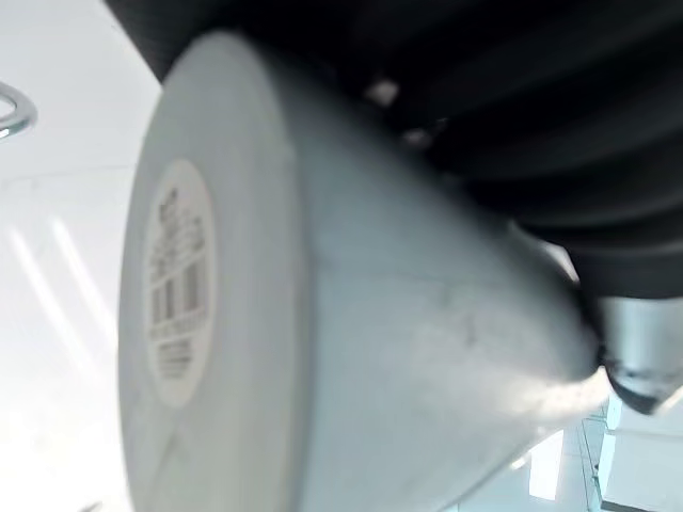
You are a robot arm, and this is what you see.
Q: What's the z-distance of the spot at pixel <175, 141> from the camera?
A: 2.7 inches, roughly.
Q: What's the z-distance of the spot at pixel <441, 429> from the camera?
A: 2.4 inches, roughly.
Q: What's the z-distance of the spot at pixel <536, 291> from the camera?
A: 2.7 inches, roughly.
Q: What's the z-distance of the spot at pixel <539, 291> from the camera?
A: 2.8 inches, roughly.
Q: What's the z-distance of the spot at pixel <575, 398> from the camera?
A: 3.3 inches, roughly.
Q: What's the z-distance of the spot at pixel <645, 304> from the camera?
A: 2.6 inches, roughly.
